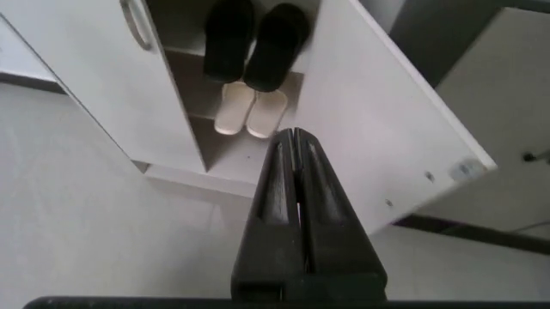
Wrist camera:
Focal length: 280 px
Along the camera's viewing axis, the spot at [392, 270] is 88 centimeters out.
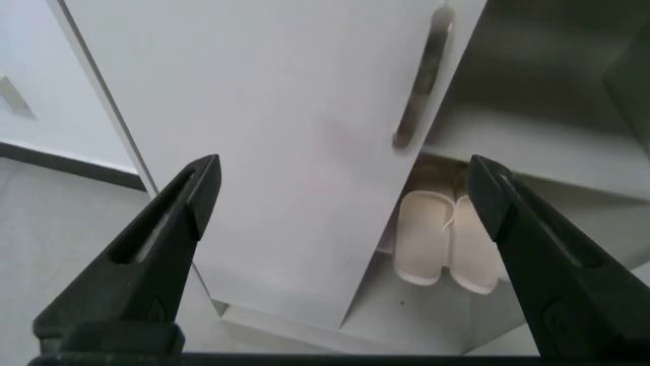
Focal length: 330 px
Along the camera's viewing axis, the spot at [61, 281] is 74 centimeters out.
